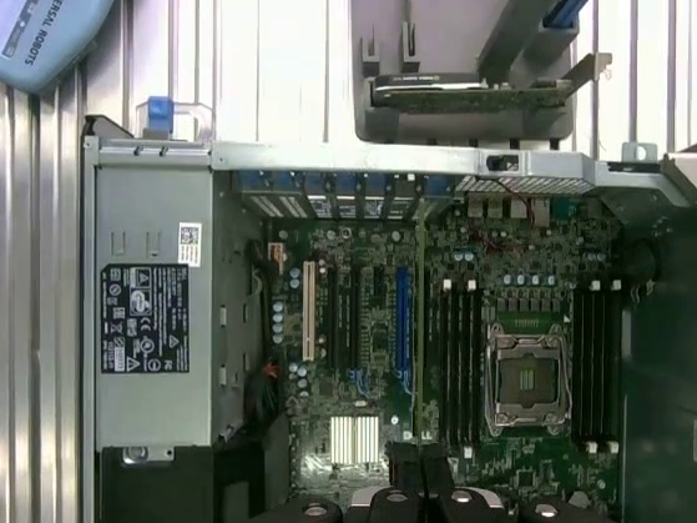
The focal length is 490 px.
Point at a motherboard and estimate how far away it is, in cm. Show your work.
Location: (461, 330)
Edges: (273, 351), (618, 354)
Apparent size = sqrt((618 - 273)^2 + (354 - 351)^2) = 345 px
Physical size: about 31.6 cm
Depth = focal length * physical size / apparent size = 490 * 31.6 / 345 = 44.9 cm
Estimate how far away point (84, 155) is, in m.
0.28
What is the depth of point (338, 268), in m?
0.44
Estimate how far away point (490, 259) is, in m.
0.45
